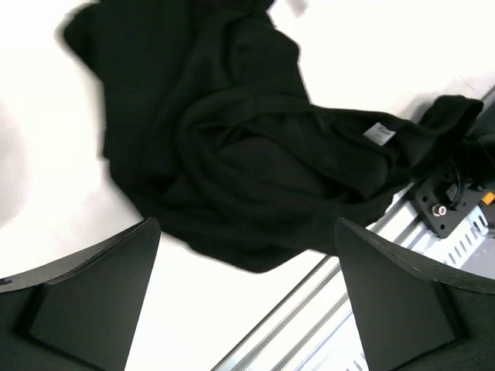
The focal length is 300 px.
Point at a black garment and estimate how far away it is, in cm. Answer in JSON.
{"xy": [246, 171], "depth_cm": 22.7}
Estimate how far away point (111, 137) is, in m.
0.225
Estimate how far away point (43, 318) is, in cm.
6.8
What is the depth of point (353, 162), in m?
0.257
